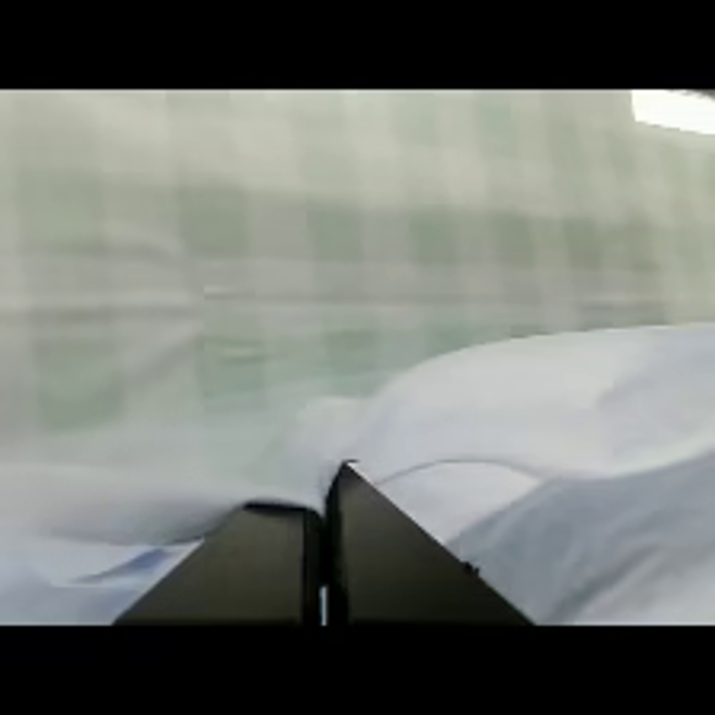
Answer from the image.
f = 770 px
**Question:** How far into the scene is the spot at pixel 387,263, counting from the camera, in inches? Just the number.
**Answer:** 18.2

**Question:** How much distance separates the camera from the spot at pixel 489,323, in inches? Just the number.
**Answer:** 19.9

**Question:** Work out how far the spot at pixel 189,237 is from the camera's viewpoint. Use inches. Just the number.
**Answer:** 15.3

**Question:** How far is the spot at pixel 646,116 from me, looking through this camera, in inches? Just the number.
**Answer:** 25.7

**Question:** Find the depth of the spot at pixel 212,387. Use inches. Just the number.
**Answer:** 15.0

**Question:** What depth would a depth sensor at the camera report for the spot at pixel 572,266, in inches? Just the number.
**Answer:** 22.3

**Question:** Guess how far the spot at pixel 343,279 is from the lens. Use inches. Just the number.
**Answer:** 17.4

